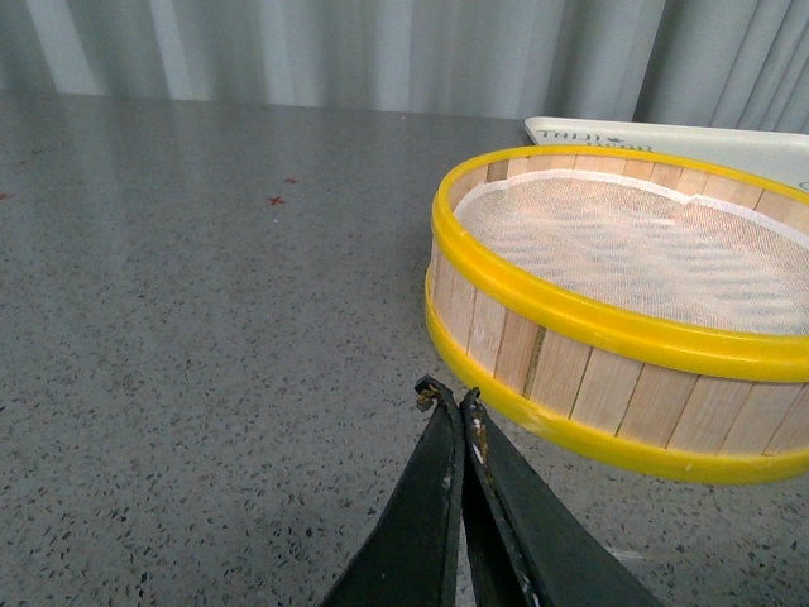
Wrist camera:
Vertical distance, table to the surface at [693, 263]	28 millimeters
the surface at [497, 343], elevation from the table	33 millimeters
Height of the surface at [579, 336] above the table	54 millimeters
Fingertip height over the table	82 millimeters
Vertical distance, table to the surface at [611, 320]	62 millimeters
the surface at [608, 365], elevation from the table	46 millimeters
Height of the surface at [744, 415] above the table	36 millimeters
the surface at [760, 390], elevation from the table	47 millimeters
